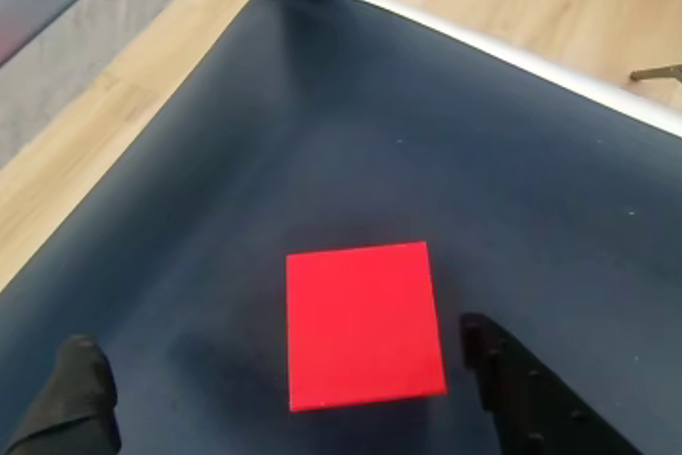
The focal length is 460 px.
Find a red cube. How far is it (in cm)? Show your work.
Location: (364, 325)
Opposite edges: (352, 249), (368, 402)
Size in the image = sqrt((368 - 352)^2 + (402 - 249)^2) = 154 px
Actual size ≈ 2.9 cm
Depth = focal length * actual size / size in the image = 460 * 2.9 / 154 = 8.7 cm
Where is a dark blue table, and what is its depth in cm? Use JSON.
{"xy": [641, 220], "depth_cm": 12.7}
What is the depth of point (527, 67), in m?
0.150
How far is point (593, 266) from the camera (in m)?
0.123
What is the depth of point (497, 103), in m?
0.144
